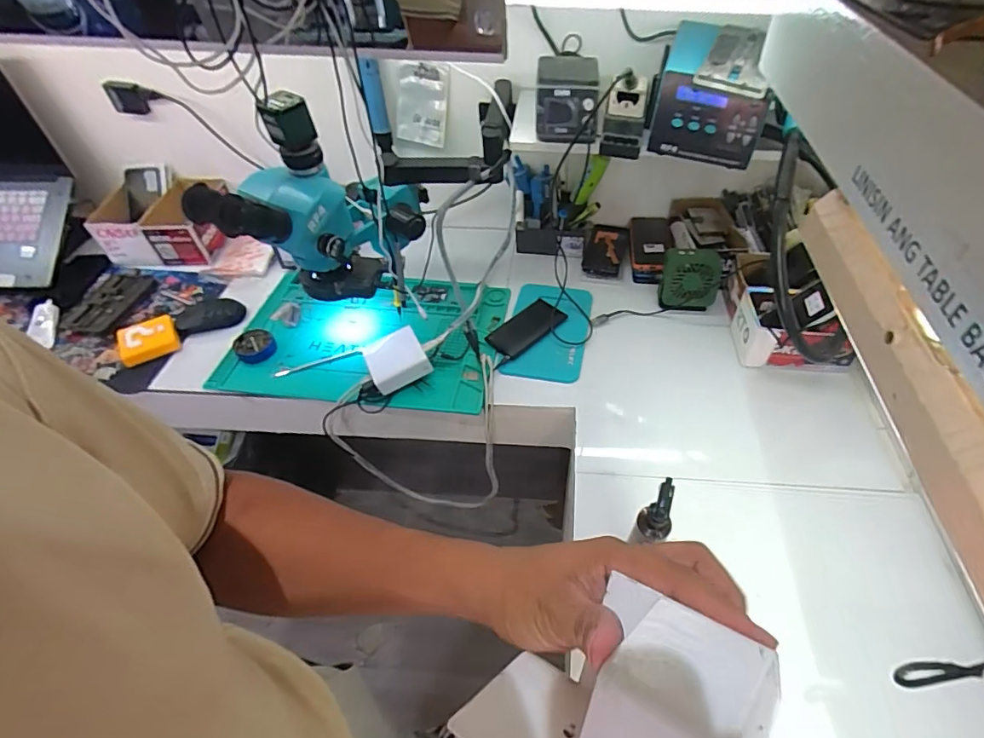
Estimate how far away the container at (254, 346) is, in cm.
81.2
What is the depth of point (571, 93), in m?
0.689
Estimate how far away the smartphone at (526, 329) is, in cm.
85.7
